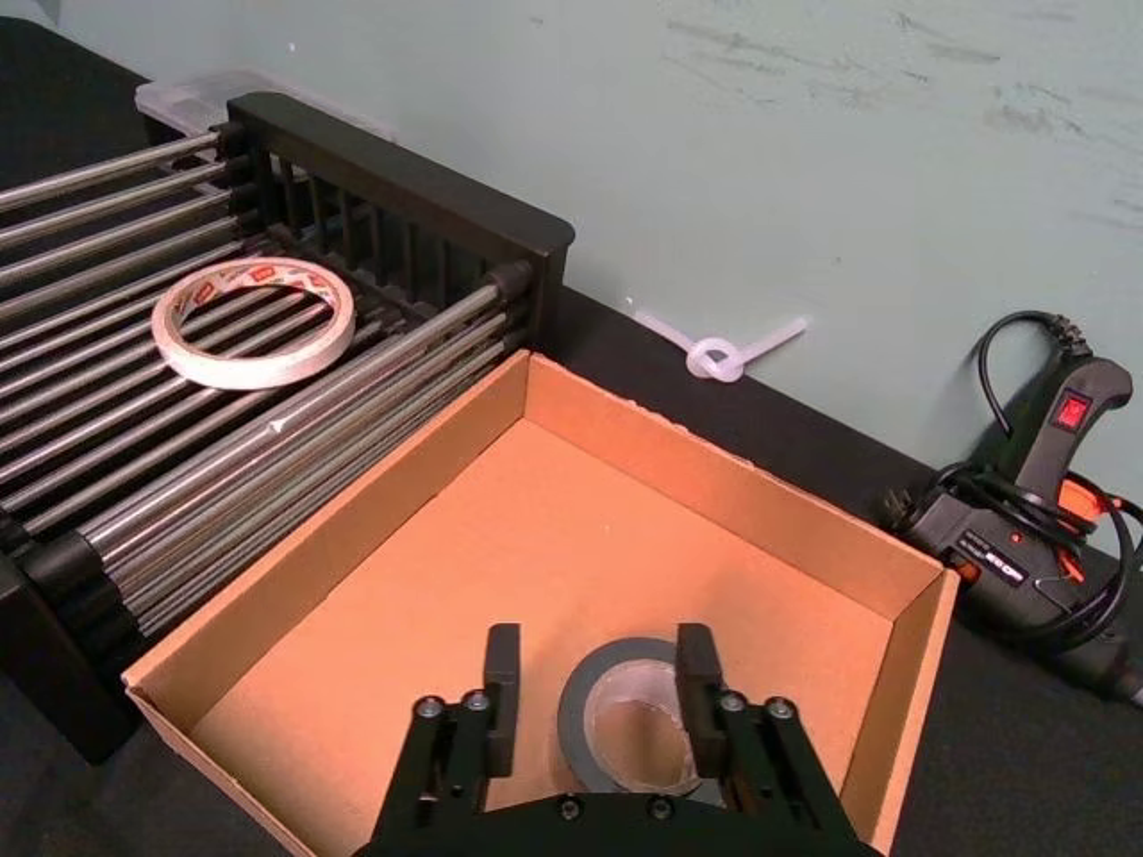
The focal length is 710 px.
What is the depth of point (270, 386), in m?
0.320
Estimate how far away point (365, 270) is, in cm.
38.7
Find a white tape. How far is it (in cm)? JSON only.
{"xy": [227, 374], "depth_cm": 31.2}
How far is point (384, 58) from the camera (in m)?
0.433
